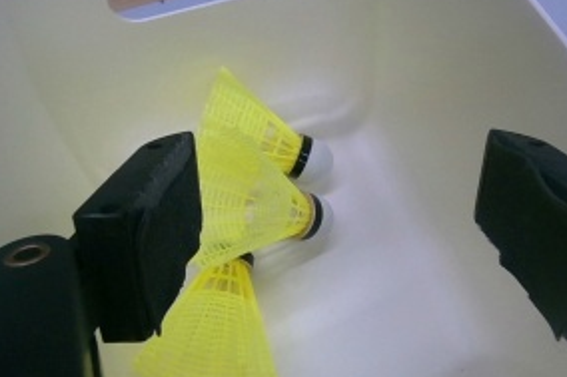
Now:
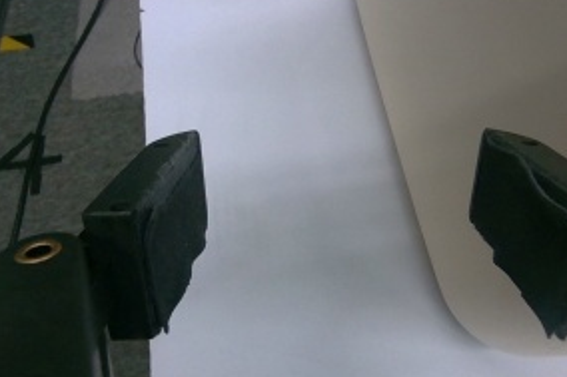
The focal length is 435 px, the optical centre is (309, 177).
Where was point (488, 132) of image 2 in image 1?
on the gripper
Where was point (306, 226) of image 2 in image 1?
out of view
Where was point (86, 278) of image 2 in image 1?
on the gripper
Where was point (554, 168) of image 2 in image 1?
on the gripper
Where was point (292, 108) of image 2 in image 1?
hidden
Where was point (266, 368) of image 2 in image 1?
out of view
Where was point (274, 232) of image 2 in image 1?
out of view
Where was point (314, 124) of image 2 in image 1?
hidden
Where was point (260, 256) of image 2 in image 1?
out of view
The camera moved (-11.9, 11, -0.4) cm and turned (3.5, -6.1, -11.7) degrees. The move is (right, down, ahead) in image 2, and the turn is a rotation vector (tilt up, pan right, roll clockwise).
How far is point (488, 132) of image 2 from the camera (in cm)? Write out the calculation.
Match in image 1: it moves with the camera, so can't triangulate
Depth ~ 10.2 cm
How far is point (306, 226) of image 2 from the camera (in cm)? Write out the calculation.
Match in image 1: out of view, so can't triangulate
Depth ~ 20.7 cm
